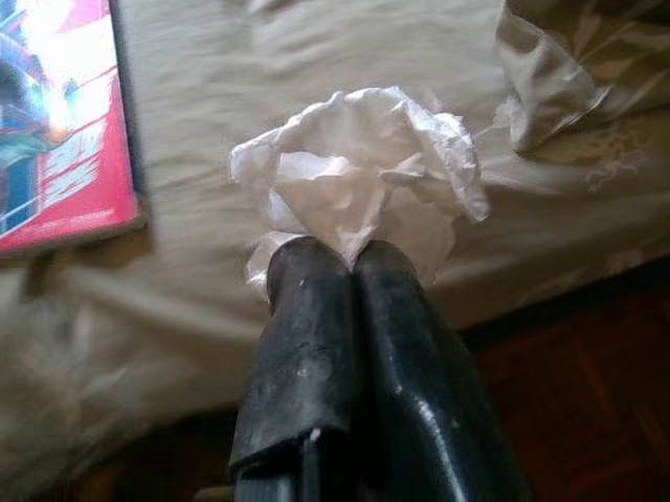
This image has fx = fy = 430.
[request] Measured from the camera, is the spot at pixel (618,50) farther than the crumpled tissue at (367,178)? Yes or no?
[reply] yes
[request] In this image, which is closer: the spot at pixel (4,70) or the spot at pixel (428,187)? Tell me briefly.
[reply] the spot at pixel (428,187)
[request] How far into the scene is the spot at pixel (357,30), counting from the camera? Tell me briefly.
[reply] Depth: 30.4 cm.
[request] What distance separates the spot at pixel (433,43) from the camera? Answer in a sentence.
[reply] It's about 29.8 cm away.
